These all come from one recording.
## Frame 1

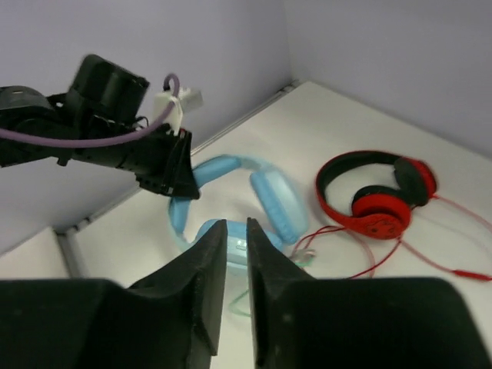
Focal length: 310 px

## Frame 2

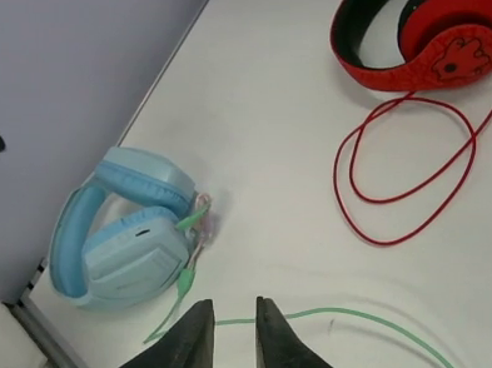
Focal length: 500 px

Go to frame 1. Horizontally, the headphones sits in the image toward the right.
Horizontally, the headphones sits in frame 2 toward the left.
